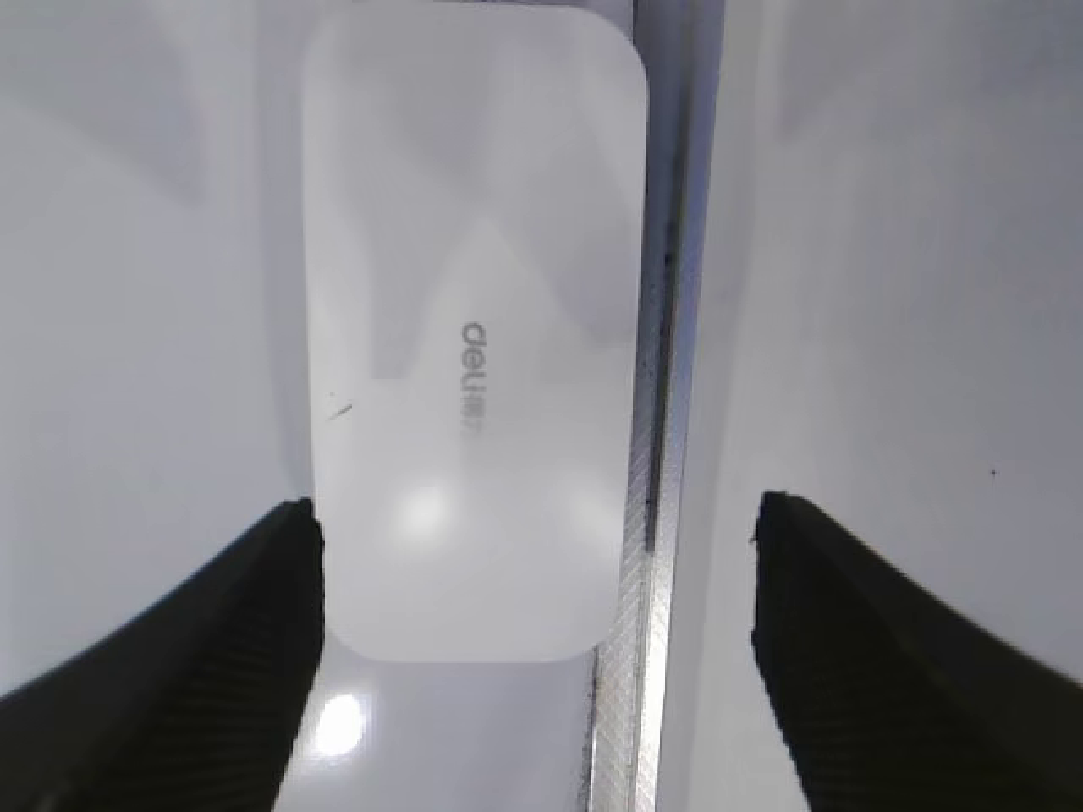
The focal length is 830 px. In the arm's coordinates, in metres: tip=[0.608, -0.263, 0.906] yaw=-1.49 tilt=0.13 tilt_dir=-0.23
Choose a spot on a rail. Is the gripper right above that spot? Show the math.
Rail: at (669, 339)
Going straight down, the gripper lands at: (521, 414)
Gap right in the image ≈ 0.037 m
Gap up in the image ≈ 0.009 m
Image right, in the arm's axes = (cos(yaw), sin(yaw)) = (cos(-1.49), sin(-1.49)) = (0.081, -0.997)
Image up, in the arm's axes = (-sin(yaw), cos(yaw)) = (0.997, 0.081)
Move = gap right × image right + gap up × image up = 0.037 × (0.081, -0.997) + 0.009 × (0.997, 0.081) = (0.012, -0.036) m
Goal = tip + move = (0.608, -0.263) + (0.012, -0.036) = (0.620, -0.299) m
Distance to move = √(0.012² + (-0.036)²) = 0.038 m
Lined up (within 0.02 m)? 0.038 ≥ 0.02, so no
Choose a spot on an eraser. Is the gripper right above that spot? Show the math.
Eraser: at (474, 339)
Going straight down, the gripper lands at: (521, 414)
Gap right in the image ≈ -0.010 m
Gap up in the image ≈ 0.017 m
Image right, in the arm's axes = (cos(yaw), sin(yaw)) = (cos(-1.49), sin(-1.49)) = (0.081, -0.997)
Image up, in the arm's axes = (-sin(yaw), cos(yaw)) = (0.997, 0.081)
Move = gap right × image right + gap up × image up = -0.010 × (0.081, -0.997) + 0.017 × (0.997, 0.081) = (0.016, 0.011) m
Goal = tip + move = (0.608, -0.263) + (0.016, 0.011) = (0.624, -0.252) m
Distance to move = √(0.016² + 0.011²) = 0.019 m
Lined up (within 0.02 m)? 0.019 < 0.02, so yes
